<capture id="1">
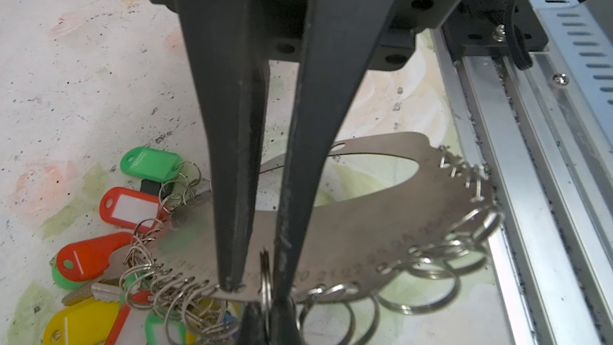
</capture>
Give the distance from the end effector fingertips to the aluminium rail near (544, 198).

20.5 cm

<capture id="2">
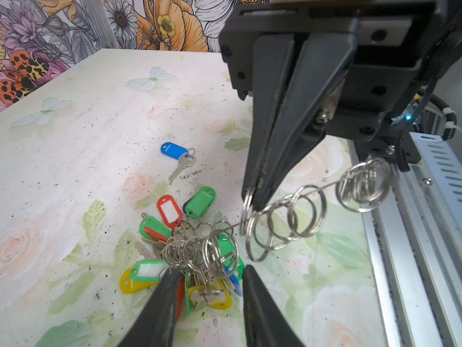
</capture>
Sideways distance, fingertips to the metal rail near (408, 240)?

right: 20.9 cm

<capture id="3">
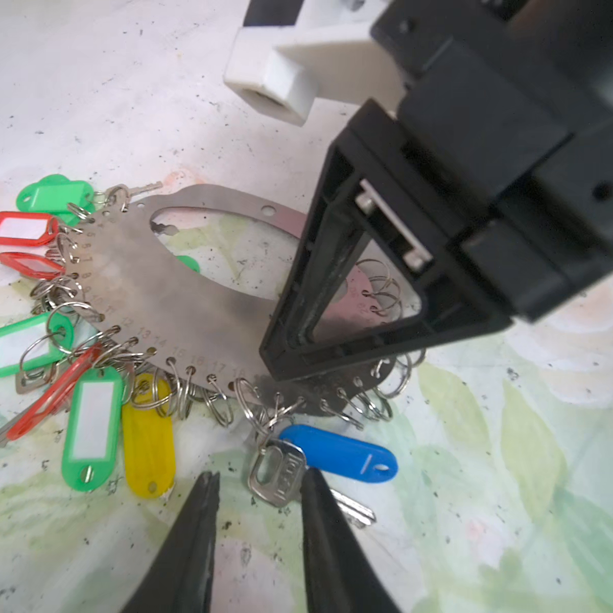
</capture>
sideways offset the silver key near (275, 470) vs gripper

right: 0.7 cm

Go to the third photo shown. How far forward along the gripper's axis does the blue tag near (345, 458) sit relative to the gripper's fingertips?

3.4 cm

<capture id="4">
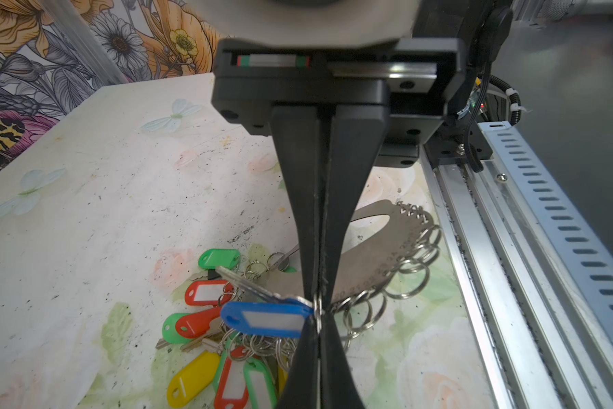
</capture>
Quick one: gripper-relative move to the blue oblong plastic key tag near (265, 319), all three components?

left: 2.2 cm; up: 0.1 cm; forward: 0.5 cm

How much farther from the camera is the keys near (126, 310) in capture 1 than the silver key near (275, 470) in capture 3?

3.6 cm

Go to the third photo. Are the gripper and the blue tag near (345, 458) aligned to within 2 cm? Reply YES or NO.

NO

